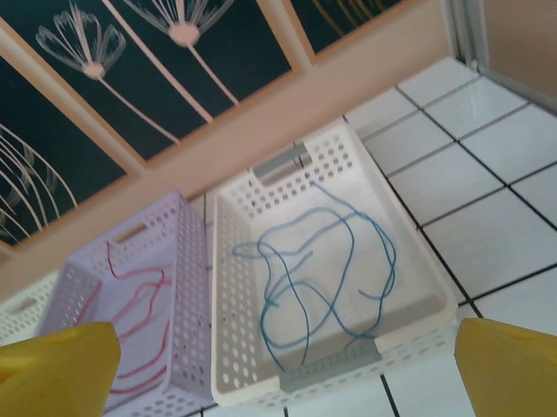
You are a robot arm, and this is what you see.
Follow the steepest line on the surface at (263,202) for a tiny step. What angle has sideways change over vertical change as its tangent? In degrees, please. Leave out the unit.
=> 6
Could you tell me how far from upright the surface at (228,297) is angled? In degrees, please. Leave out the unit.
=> 3
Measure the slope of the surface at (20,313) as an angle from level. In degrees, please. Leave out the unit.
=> 84
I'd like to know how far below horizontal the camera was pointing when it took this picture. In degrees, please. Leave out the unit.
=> 38
